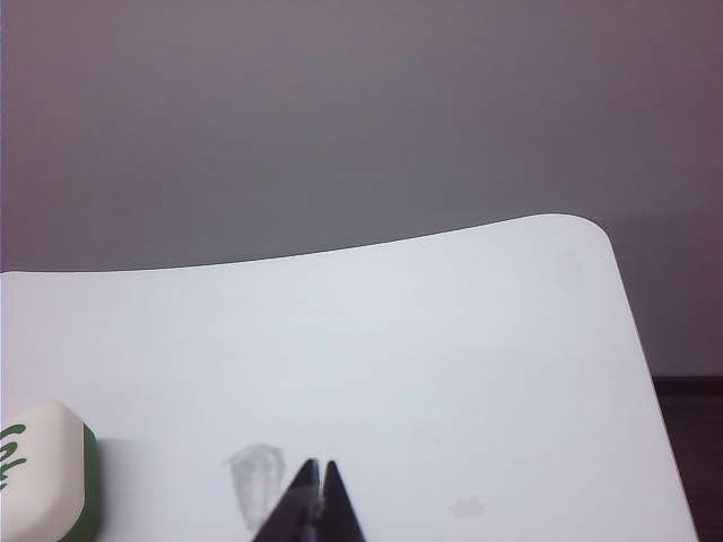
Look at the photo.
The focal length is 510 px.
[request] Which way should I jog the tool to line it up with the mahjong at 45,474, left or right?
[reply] Confirmed: left.
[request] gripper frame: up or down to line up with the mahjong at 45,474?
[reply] Move down.
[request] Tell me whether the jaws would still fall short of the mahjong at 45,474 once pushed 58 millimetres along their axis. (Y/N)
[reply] Y
